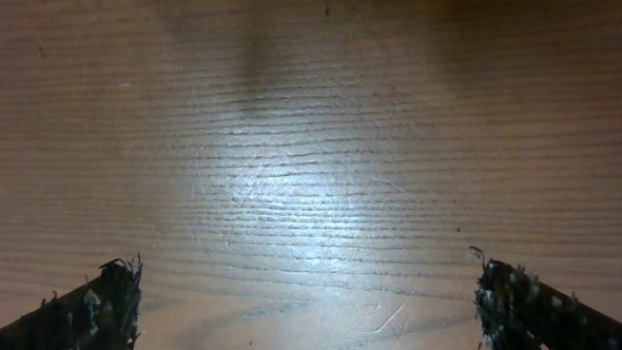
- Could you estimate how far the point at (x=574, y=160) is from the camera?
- Roughly 15.1 centimeters from the viewpoint.
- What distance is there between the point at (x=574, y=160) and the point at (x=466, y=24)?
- 7.8 centimeters
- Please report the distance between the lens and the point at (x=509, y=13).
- Its depth is about 12.8 centimeters.
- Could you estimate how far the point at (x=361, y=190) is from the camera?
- Its depth is about 16.4 centimeters.
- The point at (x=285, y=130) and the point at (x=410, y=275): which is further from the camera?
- The point at (x=410, y=275) is deeper.
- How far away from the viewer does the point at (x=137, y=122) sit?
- 15.6 centimeters.
